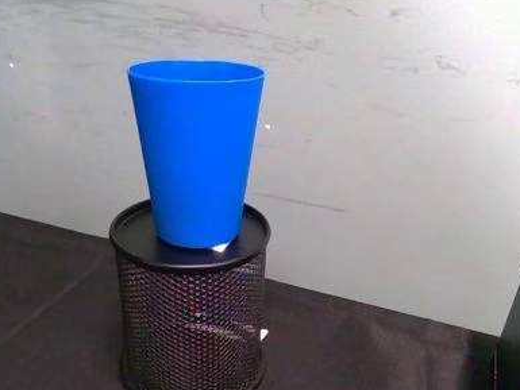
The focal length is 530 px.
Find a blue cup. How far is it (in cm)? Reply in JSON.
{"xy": [195, 107], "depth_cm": 22.1}
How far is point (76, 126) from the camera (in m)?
0.764
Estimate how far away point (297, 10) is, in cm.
56.5
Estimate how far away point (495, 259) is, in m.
0.604
